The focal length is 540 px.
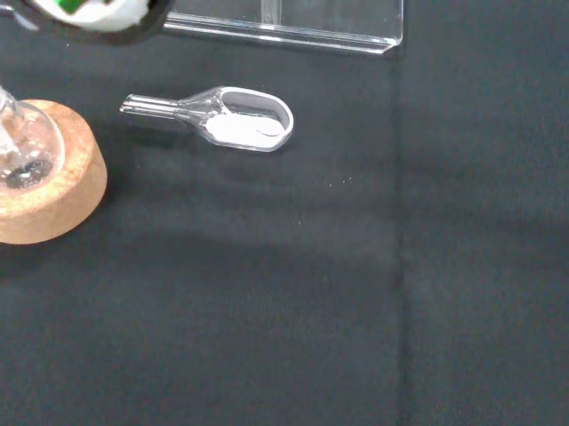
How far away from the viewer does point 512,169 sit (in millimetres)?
336

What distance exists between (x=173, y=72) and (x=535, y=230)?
0.812 ft

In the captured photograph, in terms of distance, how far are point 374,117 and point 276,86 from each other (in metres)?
0.069

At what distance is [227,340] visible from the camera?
26.9cm

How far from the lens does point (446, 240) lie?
0.306 metres

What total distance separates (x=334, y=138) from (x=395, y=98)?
5.6 cm

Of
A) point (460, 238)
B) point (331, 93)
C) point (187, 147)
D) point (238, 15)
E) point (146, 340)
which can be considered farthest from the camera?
point (238, 15)

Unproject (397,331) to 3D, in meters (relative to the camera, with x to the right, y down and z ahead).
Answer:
(0.056, 0.060, 0.275)

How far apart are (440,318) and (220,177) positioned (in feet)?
0.480

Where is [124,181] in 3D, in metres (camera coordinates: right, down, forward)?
(-0.094, -0.019, 0.317)

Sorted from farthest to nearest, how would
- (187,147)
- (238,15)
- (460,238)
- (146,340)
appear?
(238,15)
(187,147)
(460,238)
(146,340)

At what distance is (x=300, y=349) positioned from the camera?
26.8cm

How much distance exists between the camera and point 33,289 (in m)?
0.278

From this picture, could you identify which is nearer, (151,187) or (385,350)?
(385,350)

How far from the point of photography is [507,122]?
0.357 m

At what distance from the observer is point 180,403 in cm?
25.2

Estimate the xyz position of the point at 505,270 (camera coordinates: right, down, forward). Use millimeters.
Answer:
(119, 31, 298)

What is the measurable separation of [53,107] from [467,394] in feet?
0.872

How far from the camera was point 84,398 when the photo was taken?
25.1 centimetres

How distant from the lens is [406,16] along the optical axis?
41.0 cm

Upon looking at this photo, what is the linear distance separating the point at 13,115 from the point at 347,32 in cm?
23.3

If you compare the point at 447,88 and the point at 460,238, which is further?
the point at 447,88

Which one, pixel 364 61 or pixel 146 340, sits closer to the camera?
pixel 146 340
